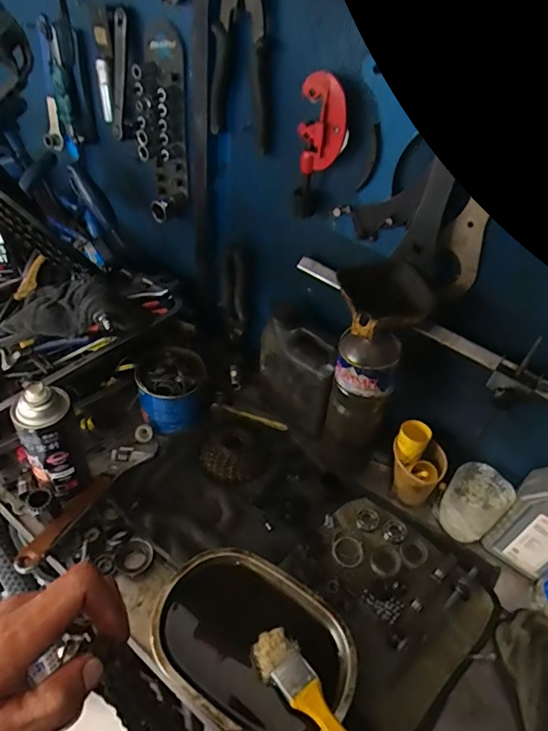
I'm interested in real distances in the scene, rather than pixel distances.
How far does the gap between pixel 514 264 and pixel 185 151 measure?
1.509ft

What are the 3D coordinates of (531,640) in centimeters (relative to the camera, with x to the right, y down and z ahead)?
(29.9, 31.8, 57.0)

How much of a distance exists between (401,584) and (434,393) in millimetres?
246

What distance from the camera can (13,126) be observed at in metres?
0.79

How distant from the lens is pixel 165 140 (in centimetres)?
67.1

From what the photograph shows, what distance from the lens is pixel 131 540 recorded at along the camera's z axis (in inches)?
24.37

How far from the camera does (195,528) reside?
0.64m

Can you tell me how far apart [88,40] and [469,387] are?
719 millimetres

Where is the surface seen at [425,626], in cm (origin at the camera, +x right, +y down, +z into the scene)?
(17.6, 30.4, 57.3)

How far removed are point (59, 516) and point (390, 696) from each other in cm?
44.2

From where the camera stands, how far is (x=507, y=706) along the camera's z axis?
52.7 centimetres

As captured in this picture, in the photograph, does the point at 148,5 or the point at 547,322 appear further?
the point at 148,5

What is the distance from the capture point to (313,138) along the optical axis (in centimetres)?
53.0

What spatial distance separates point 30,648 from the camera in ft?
0.83

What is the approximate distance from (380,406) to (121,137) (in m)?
0.53

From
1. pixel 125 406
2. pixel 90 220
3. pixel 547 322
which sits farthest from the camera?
pixel 90 220

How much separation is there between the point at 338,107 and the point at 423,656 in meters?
0.60

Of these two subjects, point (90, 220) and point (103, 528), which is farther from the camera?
point (90, 220)

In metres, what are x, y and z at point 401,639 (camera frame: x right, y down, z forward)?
(0.143, 0.306, 0.551)

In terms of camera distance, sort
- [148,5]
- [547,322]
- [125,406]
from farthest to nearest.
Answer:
[125,406], [148,5], [547,322]

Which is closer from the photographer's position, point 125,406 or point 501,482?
point 501,482

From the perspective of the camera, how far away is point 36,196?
874mm

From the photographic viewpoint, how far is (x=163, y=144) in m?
0.68
